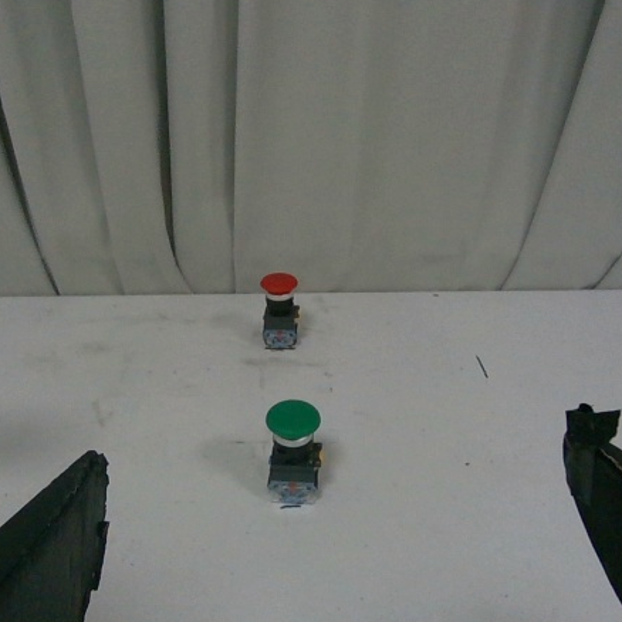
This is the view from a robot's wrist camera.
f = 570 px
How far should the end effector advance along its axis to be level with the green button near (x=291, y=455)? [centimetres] 22.4 cm.
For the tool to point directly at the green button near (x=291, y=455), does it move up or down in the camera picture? Down.
